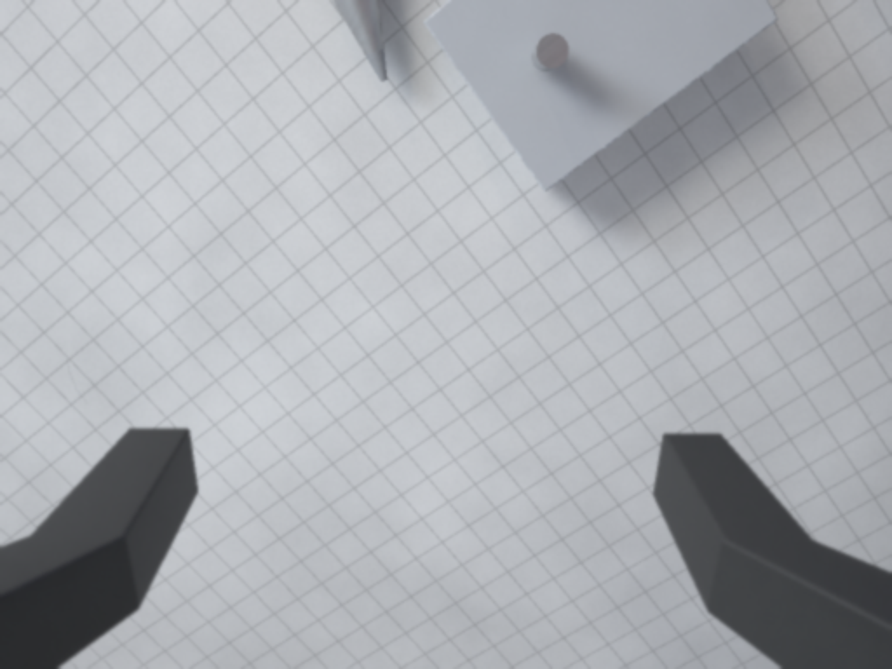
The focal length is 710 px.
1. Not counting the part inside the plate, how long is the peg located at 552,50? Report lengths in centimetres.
2
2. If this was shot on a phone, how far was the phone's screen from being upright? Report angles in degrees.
72
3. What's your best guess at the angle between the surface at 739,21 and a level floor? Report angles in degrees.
0
